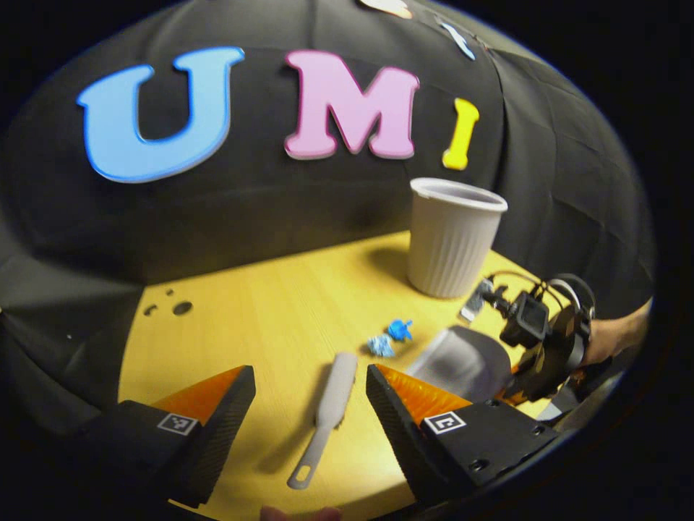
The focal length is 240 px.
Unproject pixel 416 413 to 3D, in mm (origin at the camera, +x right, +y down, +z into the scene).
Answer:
(35, 77, 80)

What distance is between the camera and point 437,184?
439 millimetres

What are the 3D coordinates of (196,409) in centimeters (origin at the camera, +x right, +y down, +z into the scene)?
(-6.5, 7.9, 6.7)

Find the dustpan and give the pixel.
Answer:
(462, 354)

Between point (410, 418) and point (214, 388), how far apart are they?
0.102 meters

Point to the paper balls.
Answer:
(393,333)

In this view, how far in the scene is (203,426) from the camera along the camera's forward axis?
2.21 inches

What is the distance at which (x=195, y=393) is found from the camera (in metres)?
0.082

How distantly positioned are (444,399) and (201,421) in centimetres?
11.5

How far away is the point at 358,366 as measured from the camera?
1.049ft

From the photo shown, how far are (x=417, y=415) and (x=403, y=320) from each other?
34.3cm

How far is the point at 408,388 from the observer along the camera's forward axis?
10.7 centimetres

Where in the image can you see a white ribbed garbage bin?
[453, 235]

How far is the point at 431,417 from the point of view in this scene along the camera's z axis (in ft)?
0.238

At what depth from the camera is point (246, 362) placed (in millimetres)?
306

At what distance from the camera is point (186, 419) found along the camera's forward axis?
54 mm
